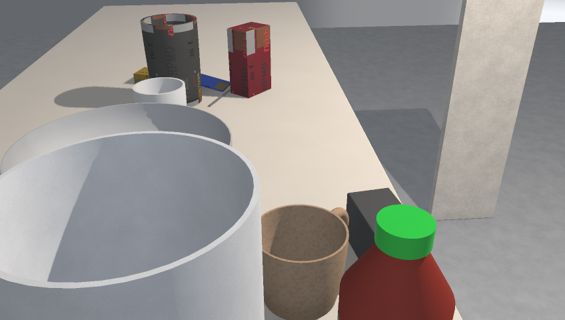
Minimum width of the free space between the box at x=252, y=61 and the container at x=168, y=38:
50 mm
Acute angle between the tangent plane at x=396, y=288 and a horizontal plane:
60°
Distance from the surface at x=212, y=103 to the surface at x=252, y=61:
96 mm
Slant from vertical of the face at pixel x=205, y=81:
79°
